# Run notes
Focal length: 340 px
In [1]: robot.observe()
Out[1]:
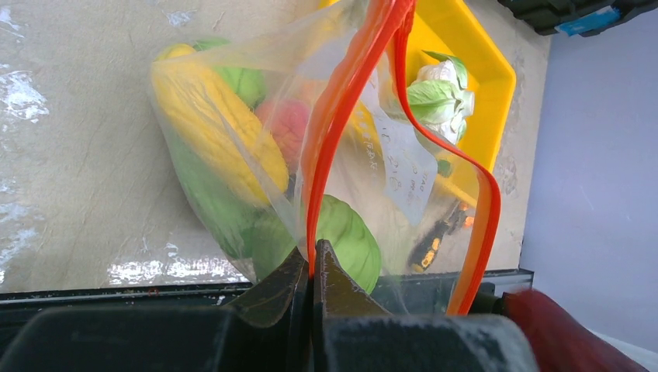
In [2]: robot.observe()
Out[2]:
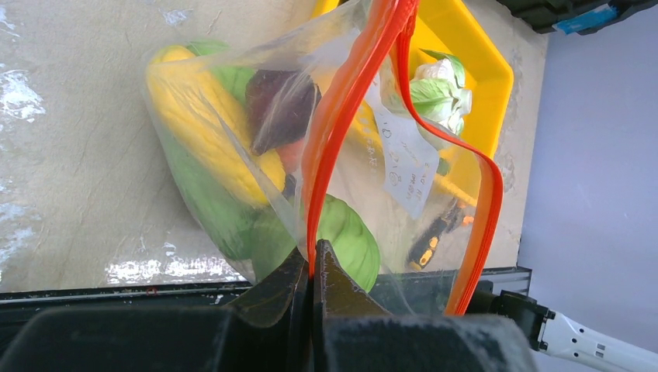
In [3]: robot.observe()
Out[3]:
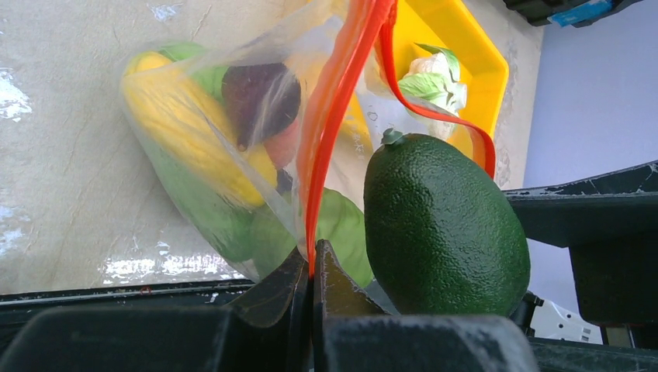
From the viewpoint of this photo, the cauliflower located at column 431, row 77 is 41.0 centimeters away.
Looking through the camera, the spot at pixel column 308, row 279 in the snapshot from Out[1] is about 9.9 centimeters away.
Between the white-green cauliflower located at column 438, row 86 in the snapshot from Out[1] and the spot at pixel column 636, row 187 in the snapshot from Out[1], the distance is 56.2 centimeters.
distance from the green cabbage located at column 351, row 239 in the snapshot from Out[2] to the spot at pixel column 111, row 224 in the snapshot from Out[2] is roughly 21.5 centimeters
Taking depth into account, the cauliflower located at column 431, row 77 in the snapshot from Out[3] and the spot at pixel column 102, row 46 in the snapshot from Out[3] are 34.0 centimeters apart.
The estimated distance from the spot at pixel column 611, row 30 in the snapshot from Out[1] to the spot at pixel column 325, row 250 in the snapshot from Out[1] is 95.7 centimeters.
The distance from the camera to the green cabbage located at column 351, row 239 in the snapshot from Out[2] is 22.3 centimeters.
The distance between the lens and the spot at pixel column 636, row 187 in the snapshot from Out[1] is 67.1 centimeters.
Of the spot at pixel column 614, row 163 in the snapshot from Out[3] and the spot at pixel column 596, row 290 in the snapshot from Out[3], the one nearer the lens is the spot at pixel column 596, row 290 in the snapshot from Out[3].
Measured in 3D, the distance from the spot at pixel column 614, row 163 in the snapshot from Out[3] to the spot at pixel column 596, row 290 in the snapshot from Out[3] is 71.5 centimeters.
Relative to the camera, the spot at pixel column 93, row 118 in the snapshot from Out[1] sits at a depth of 27.3 centimeters.
